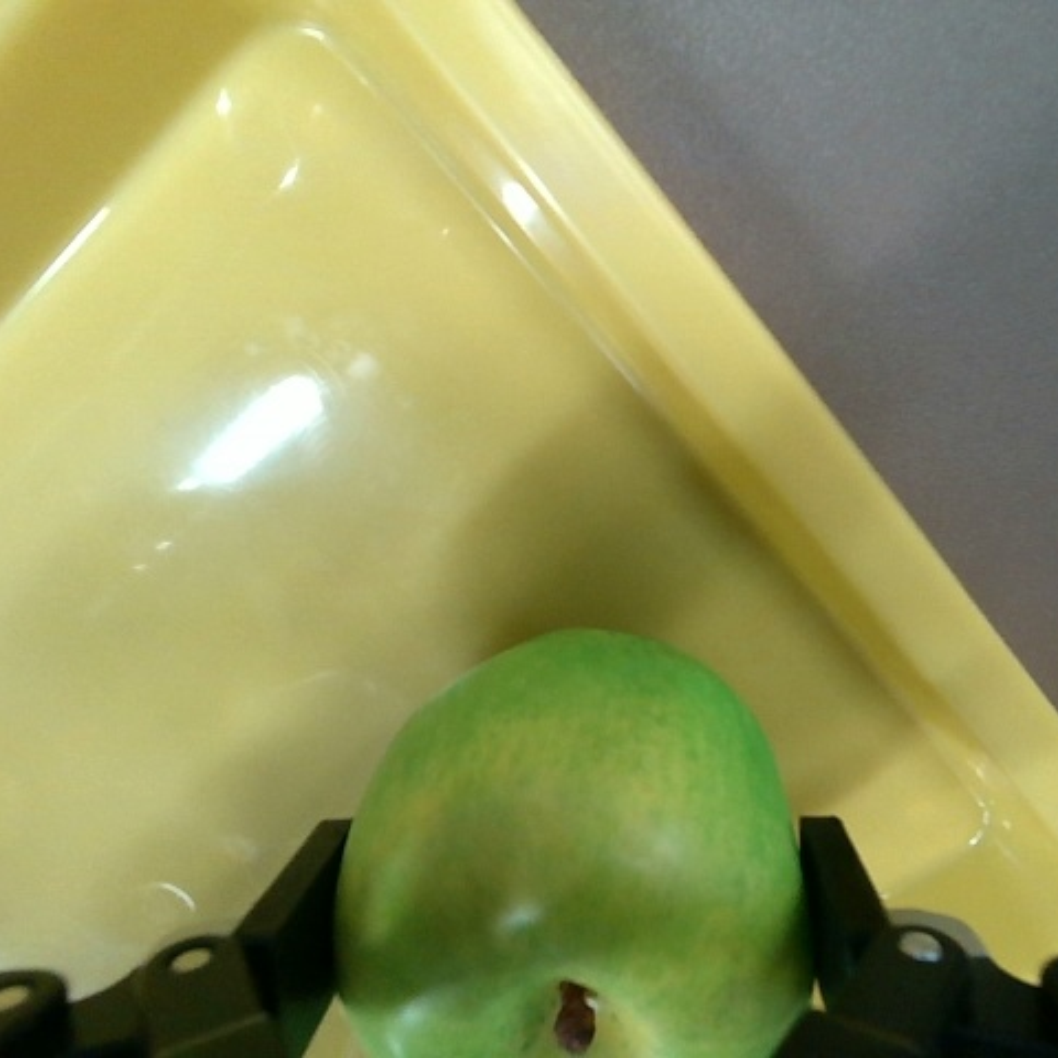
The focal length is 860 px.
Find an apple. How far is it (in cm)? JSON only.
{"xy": [574, 858], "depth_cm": 11.7}
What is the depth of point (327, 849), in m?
0.138
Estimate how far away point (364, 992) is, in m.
0.120
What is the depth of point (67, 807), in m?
0.189
